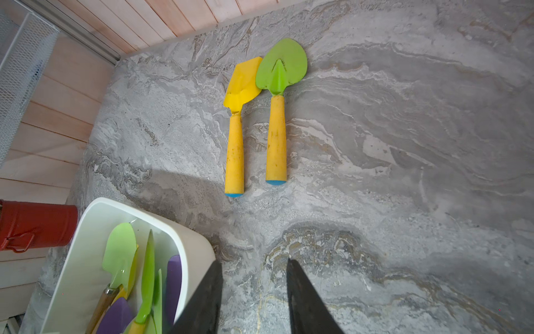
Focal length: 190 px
Looking at the gripper, is the yellow shovel near [235, 138] off to its left or its right?
Left.
fingertips to the yellow shovel near [235, 138], forward component along the tool axis only?
Roughly 17.1 centimeters.
